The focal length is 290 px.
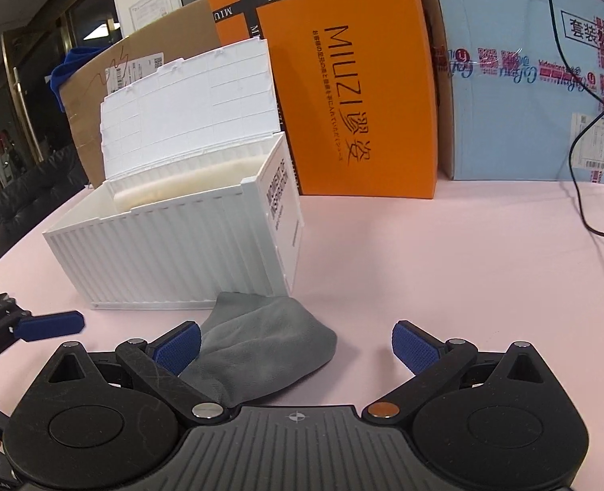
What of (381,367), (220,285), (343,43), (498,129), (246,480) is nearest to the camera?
(246,480)

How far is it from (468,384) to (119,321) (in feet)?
0.854

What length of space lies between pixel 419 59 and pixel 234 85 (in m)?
0.166

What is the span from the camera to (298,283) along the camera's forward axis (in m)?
0.227

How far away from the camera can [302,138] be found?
0.301m

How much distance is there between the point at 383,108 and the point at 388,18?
8.8 cm

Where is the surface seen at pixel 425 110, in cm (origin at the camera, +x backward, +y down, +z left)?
(-23.7, -12.3, -11.3)

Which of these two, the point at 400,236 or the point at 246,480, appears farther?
the point at 400,236

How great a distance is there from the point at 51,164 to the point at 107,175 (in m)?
2.019

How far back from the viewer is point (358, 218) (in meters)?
0.287

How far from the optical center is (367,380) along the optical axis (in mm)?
149

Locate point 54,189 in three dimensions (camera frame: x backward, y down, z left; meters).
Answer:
(-1.511, -0.401, 1.703)

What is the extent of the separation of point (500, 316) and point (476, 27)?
0.922 feet

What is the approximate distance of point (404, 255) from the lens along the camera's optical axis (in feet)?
0.748

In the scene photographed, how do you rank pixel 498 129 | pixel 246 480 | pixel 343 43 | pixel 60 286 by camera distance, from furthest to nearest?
pixel 60 286, pixel 498 129, pixel 343 43, pixel 246 480

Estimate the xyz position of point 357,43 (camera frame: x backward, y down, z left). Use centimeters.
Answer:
(-21.9, -17.9, -5.0)

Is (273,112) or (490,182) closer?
(273,112)

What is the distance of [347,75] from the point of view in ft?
0.797

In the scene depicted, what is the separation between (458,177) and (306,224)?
0.624 ft

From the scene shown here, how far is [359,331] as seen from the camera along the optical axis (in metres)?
0.179

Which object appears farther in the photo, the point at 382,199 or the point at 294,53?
the point at 382,199

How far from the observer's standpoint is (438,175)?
0.331 m

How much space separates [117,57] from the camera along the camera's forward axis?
0.335 m
